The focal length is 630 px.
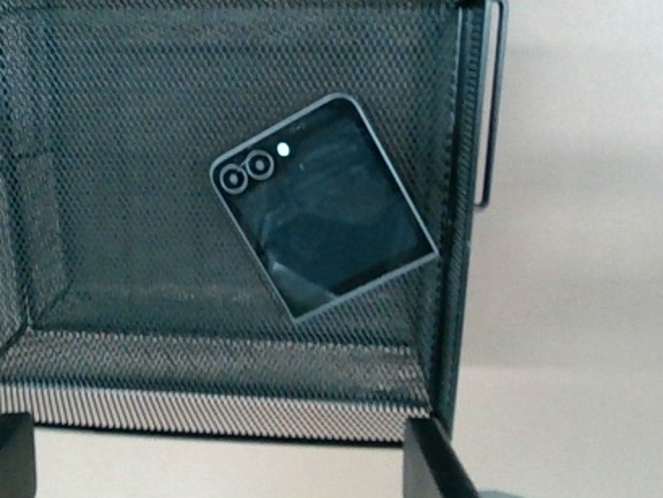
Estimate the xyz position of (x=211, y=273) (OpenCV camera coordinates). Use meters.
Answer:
(-0.081, 0.016, 0.421)

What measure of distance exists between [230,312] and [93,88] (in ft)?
0.56

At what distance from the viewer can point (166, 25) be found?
0.37m

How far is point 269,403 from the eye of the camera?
1.038 feet

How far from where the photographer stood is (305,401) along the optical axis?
1.042 ft

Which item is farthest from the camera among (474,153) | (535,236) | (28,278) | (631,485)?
(631,485)

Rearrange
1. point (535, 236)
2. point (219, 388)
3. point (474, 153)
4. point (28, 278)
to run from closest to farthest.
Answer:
point (474, 153) → point (219, 388) → point (28, 278) → point (535, 236)

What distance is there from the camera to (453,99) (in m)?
0.28

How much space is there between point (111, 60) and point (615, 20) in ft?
1.01

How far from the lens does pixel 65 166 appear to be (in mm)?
396

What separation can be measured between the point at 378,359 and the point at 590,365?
0.18m

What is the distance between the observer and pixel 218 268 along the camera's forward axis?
0.42 meters

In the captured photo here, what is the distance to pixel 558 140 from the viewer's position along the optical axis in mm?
404

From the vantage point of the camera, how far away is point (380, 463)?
1.586 feet

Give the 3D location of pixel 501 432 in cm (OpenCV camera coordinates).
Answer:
(12.1, 13.0, 47.4)

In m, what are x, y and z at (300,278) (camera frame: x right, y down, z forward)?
(-0.014, 0.013, 0.281)

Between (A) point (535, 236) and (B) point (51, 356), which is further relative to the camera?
(A) point (535, 236)

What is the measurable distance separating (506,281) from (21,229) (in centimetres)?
31.2

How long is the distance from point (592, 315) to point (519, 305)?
1.91 inches

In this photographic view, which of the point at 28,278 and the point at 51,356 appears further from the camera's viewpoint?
the point at 28,278

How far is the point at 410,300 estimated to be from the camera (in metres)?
0.41

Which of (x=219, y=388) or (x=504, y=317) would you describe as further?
(x=504, y=317)

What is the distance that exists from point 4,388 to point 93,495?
0.734ft
